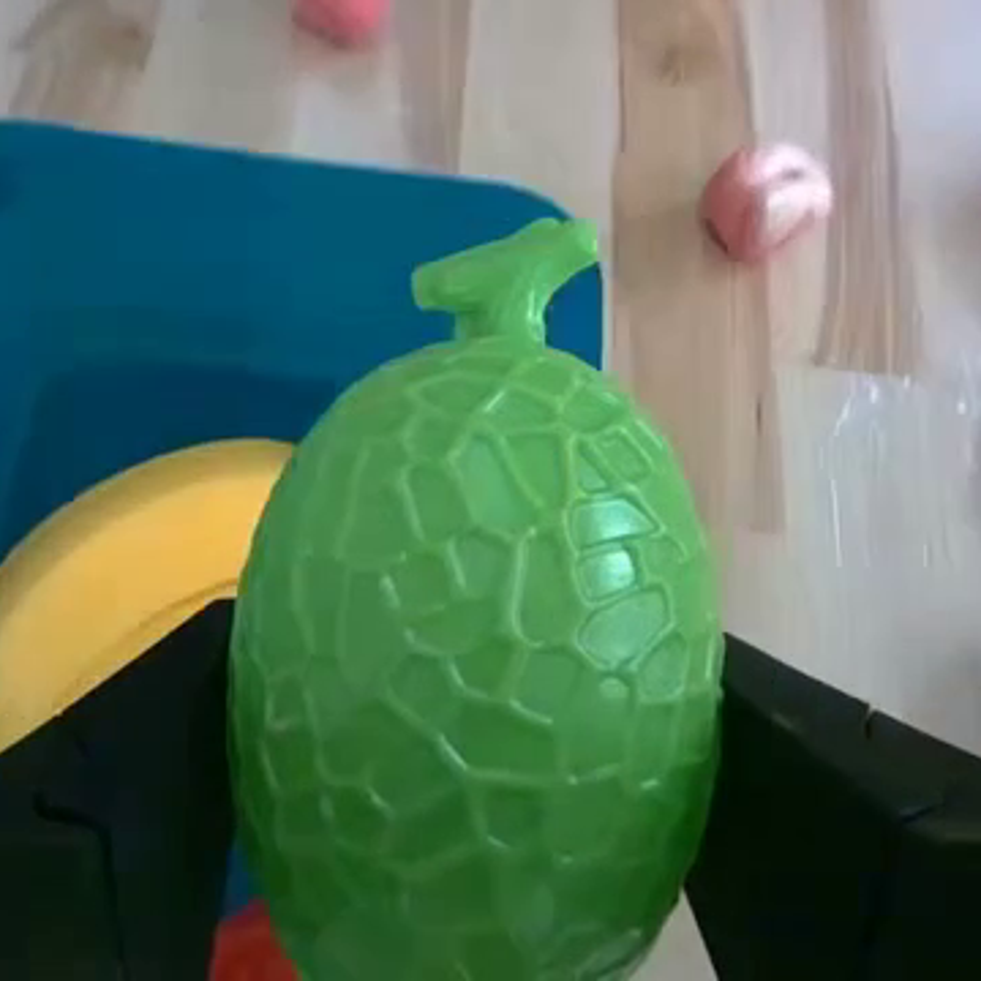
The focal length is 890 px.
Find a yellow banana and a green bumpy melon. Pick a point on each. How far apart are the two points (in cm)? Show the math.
Yellow banana: at (134, 557), depth ~ 16.0 cm
Green bumpy melon: at (472, 696), depth ~ 7.3 cm
Gap across the image ~ 5.1 cm
Depth gap = 16.0 - 7.3 = 8.7 cm
Straight-line distance = sqrt(gap across the image**2 + depth gap**2) = sqrt(5.1**2 + 8.7**2) = 10.1 cm
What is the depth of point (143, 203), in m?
0.164
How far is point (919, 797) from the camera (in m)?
0.062
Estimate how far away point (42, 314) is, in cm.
18.6
